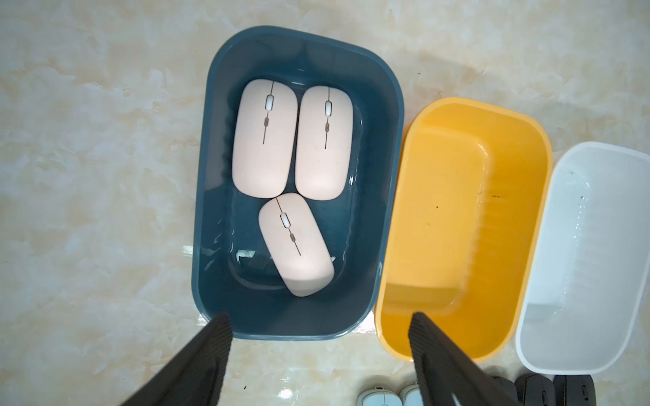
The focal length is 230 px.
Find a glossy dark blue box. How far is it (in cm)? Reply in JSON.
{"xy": [238, 285], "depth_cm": 24.7}
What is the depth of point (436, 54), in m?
0.266
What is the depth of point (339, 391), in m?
0.294
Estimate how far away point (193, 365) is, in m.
0.068
